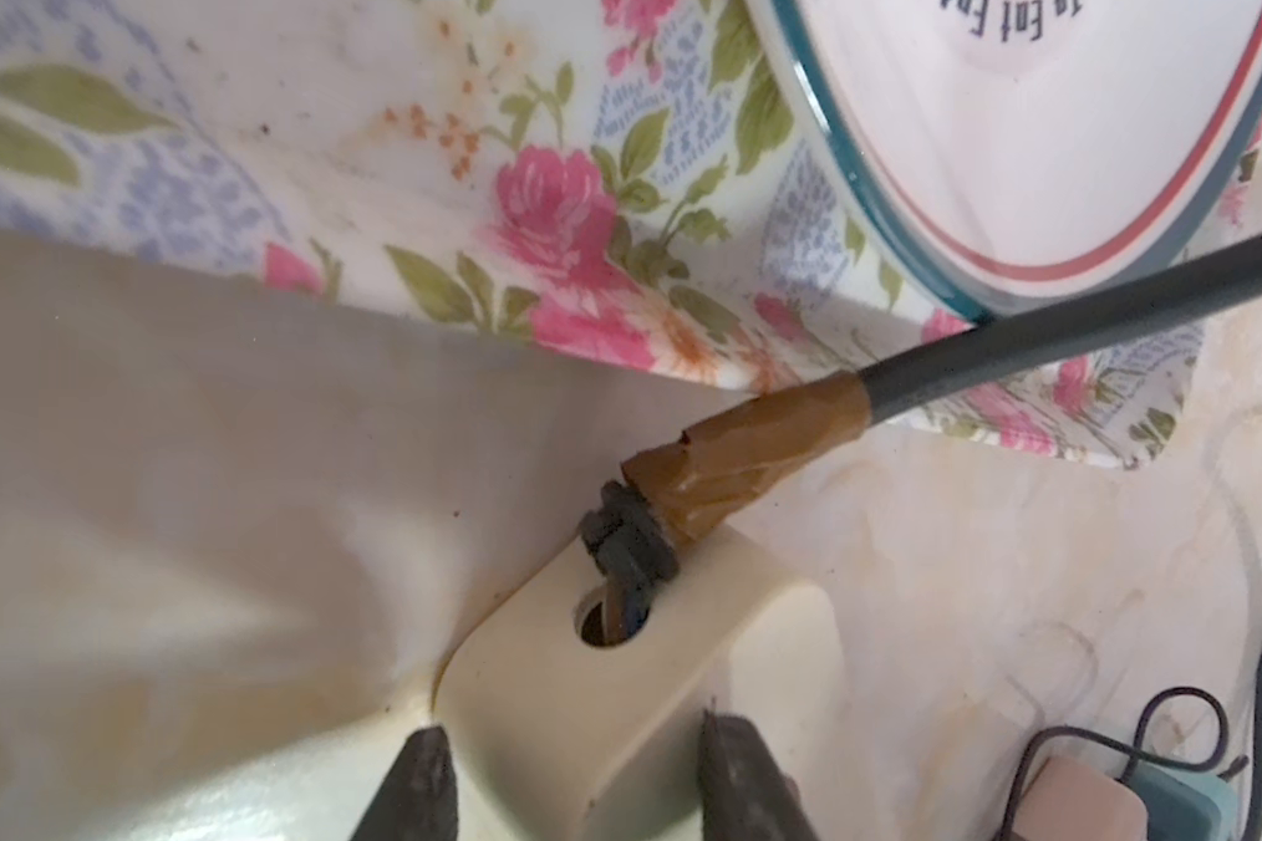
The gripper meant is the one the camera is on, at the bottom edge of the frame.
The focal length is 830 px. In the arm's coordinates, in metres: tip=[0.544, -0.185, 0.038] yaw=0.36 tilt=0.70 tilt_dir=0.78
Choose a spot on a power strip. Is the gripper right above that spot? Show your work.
Power strip: pixel (721, 616)
Going straight down, the gripper lands at: (564, 784)
Error right in the picture ≈ 0.018 m
Error up in the picture ≈ 0.016 m
Picture right, in the arm's axes = (cos(yaw), sin(yaw)) = (cos(0.36), sin(0.36)) = (0.936, 0.352)
Picture up, in the arm's axes = (-sin(yaw), cos(yaw)) = (-0.352, 0.936)
Move = error right · picture right + error up · picture up = 0.018 · (0.936, 0.352) + 0.016 · (-0.352, 0.936) = (0.011, 0.021) m
Goal = tip + move = (0.544, -0.185) + (0.011, 0.021) = (0.555, -0.164) m
Distance to move = √(0.011² + 0.021²) = 0.024 m
Lined up (within 0.02 m)? 0.024 ≥ 0.02, so no
